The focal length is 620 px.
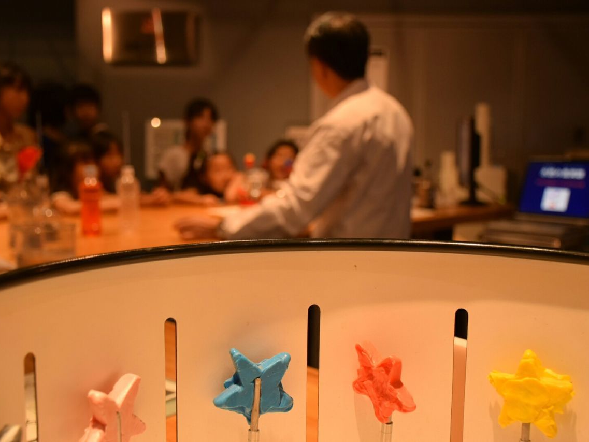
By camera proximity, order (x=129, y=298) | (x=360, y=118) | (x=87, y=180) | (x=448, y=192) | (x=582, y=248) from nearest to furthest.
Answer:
(x=129, y=298) → (x=360, y=118) → (x=87, y=180) → (x=582, y=248) → (x=448, y=192)

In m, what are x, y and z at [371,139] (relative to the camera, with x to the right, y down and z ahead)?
(0.21, -0.22, 1.69)

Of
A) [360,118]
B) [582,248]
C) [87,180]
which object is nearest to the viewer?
[360,118]

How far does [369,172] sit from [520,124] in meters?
3.99

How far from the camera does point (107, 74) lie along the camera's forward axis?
5140mm

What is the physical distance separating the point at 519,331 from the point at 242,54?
15.9 ft

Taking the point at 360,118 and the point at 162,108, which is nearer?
the point at 360,118

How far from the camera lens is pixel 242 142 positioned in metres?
5.29

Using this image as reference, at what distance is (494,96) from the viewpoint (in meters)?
5.26

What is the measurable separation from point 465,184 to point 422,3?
2.41 meters

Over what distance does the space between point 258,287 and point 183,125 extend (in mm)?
4681

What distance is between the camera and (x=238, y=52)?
5.20 m

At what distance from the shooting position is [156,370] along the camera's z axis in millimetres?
606

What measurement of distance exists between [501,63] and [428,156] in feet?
3.19

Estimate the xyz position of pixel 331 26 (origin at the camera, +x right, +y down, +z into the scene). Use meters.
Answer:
(0.10, -0.54, 1.72)

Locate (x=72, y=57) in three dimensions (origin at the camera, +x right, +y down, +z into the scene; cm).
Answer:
(-212, -156, 595)

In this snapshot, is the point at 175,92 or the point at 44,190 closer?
the point at 44,190

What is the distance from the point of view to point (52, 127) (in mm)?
4849

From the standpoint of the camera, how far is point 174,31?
510cm

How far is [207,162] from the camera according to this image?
363 centimetres

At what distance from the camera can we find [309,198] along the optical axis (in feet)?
5.45

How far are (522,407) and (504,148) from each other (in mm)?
4975

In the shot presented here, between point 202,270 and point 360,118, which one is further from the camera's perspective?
point 360,118
